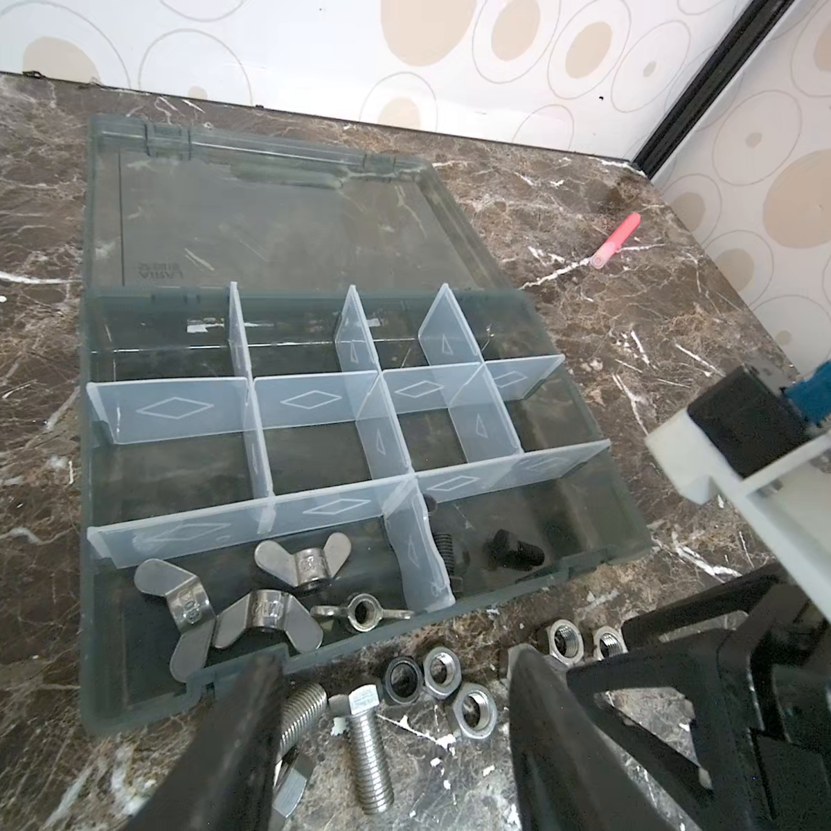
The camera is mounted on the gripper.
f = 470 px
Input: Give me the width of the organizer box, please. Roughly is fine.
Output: 301 millimeters
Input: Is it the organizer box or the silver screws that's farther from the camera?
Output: the organizer box
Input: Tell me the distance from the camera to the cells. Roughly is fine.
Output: 290 millimeters
